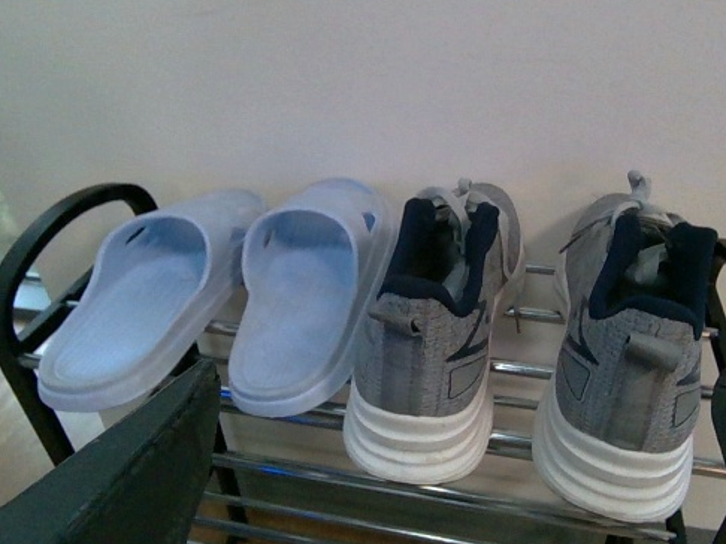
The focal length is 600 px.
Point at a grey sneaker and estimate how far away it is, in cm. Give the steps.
Position in the image: (616, 420)
Edges: (565, 337), (700, 356)
Apparent size = √((700 − 565)² + (356 − 337)²) = 136 px
Actual size ≈ 6.2 cm
Depth = focal length × actual size ÷ apparent size = 600 × 6.2 ÷ 136 = 27.4 cm
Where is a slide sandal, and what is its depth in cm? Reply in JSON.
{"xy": [168, 271], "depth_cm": 43.0}
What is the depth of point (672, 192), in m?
0.461
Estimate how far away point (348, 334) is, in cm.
37.2
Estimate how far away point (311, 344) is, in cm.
36.7
